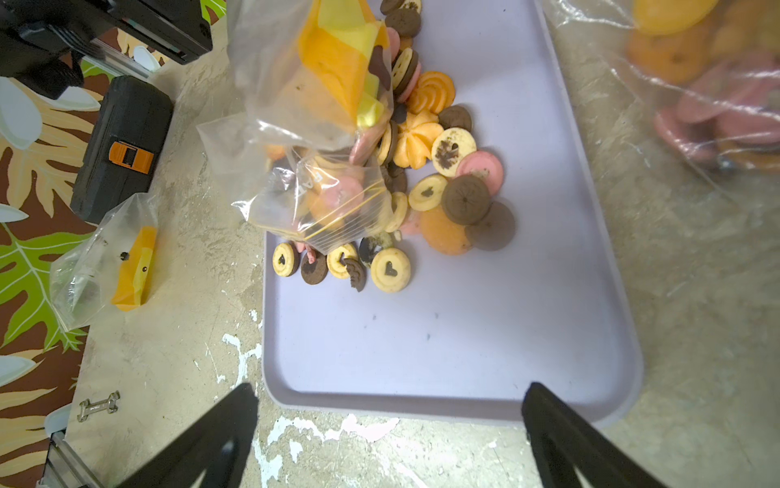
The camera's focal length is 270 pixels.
1. Which direction, left or right, aligns the end effector with the tray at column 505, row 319?
I'd say right.
2. How much approach distance remains between the fingertips and the tray?
6.7cm from the fingertips.
